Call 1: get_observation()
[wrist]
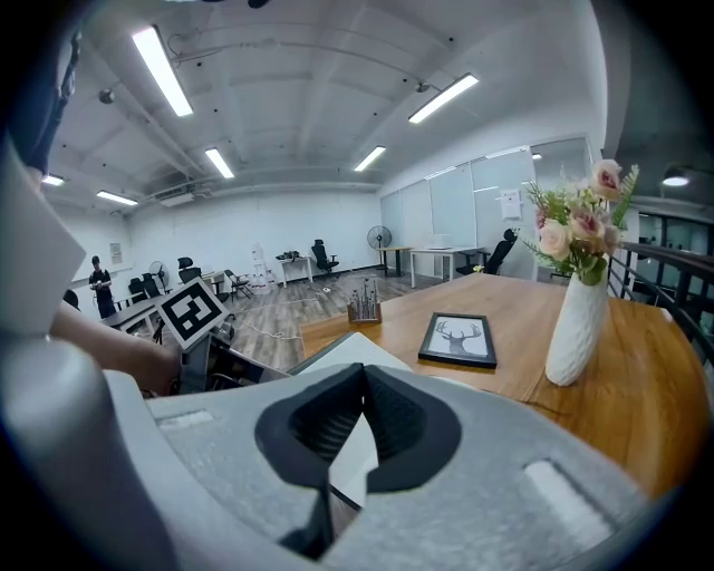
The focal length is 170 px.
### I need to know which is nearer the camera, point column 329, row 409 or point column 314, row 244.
Point column 329, row 409

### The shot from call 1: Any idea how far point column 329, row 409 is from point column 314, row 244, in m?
5.08 m

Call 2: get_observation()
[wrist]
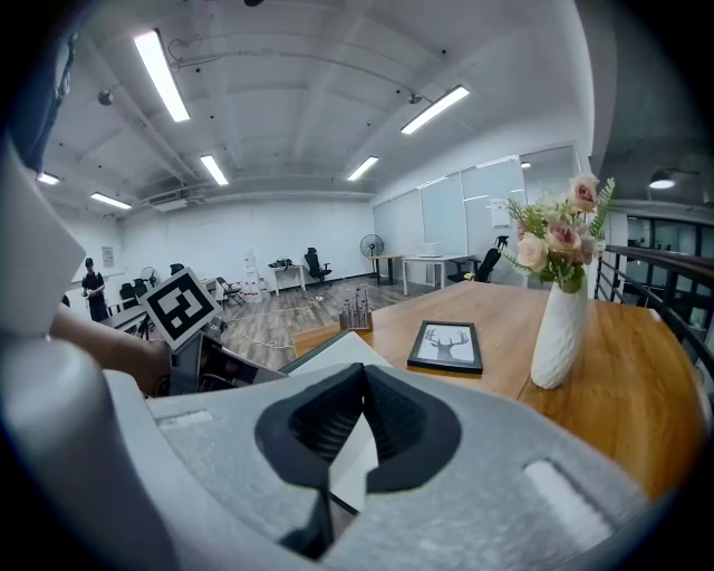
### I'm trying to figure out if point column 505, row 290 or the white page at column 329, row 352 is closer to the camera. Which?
The white page at column 329, row 352

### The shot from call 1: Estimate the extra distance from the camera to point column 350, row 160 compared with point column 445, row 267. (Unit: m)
0.81 m

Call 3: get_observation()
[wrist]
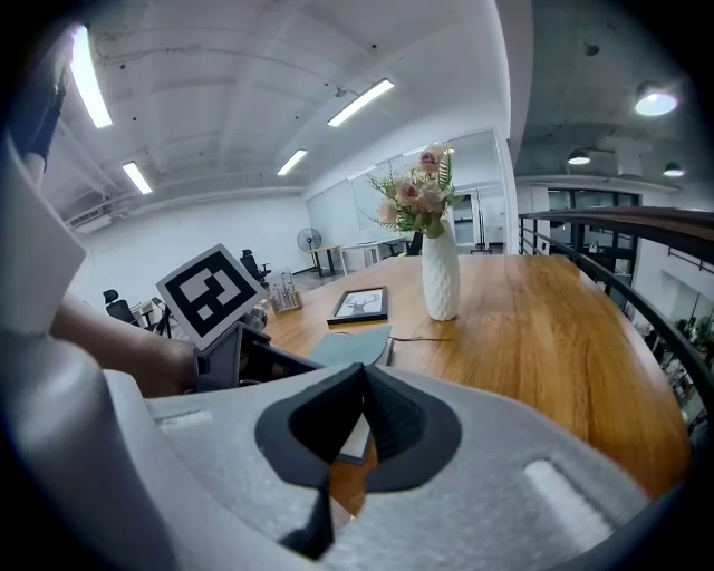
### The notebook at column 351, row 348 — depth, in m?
0.30 m

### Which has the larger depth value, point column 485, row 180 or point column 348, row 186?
Point column 348, row 186

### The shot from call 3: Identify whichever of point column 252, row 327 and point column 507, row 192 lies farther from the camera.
Point column 507, row 192

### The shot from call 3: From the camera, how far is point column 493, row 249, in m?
3.56 m

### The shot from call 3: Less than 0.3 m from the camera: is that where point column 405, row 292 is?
No

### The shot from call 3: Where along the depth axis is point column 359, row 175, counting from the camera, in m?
3.62 m

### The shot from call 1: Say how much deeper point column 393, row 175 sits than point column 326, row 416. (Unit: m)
4.41 m

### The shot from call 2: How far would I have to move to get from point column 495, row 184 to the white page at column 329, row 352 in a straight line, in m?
3.53 m

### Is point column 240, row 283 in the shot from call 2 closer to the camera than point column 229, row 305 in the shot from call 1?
No

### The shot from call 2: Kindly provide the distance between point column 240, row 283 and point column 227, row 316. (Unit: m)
1.31 m

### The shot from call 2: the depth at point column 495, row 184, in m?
2.18 m

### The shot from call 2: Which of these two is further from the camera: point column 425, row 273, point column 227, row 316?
Point column 425, row 273

